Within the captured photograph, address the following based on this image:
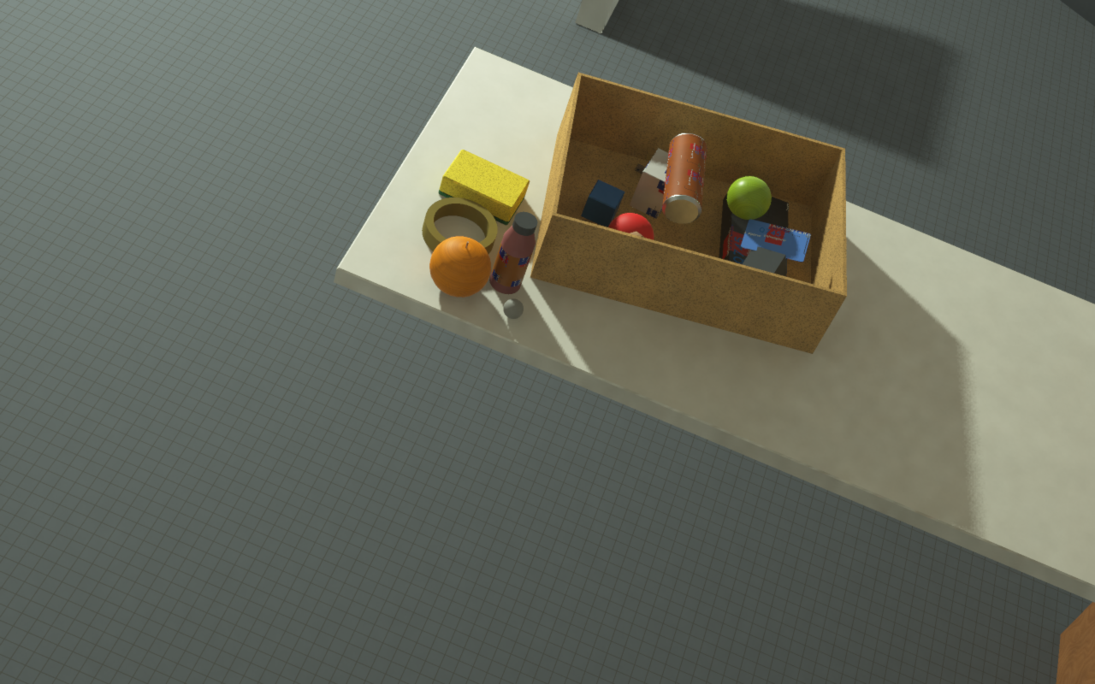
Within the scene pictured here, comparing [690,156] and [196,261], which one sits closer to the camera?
[690,156]

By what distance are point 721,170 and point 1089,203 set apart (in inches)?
72.55

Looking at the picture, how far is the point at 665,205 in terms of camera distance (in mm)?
2051

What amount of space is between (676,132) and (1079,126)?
212.5cm

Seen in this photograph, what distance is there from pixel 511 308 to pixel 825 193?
546mm

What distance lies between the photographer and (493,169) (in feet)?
6.903

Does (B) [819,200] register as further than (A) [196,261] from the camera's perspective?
No

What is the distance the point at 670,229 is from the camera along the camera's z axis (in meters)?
2.163

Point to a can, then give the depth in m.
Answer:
(684, 179), 2.058 m

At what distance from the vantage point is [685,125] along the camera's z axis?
219.1 centimetres

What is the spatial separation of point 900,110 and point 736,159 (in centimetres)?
170.9

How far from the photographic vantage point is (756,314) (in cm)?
203.4

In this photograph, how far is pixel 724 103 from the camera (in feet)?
11.921

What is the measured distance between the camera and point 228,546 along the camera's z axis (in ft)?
8.288

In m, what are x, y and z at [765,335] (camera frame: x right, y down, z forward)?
(0.294, -0.009, 2.062)

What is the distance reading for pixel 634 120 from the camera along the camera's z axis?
2.195 metres

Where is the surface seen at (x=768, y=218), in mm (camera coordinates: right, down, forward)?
(315, -176, 2170)

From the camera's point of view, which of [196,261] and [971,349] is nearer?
[971,349]
